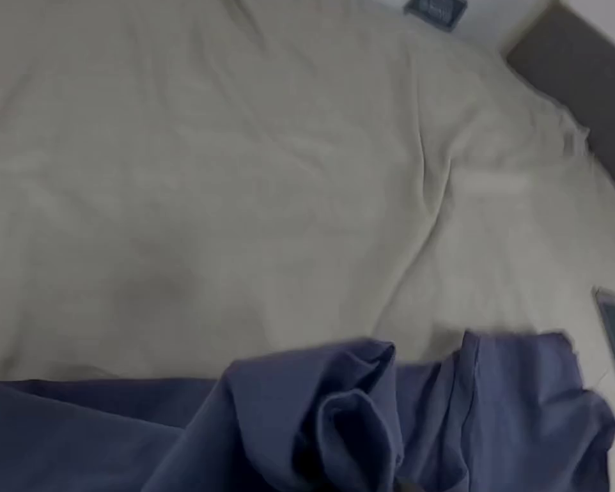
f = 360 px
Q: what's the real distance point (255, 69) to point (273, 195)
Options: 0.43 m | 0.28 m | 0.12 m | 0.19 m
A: 0.19 m
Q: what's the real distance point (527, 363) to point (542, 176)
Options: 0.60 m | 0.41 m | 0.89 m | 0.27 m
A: 0.41 m
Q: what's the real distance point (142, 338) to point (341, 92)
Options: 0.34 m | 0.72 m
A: 0.34 m
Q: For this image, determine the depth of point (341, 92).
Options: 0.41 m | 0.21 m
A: 0.41 m
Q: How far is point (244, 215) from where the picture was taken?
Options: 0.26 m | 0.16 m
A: 0.26 m
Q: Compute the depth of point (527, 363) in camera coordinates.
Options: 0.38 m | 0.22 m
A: 0.22 m
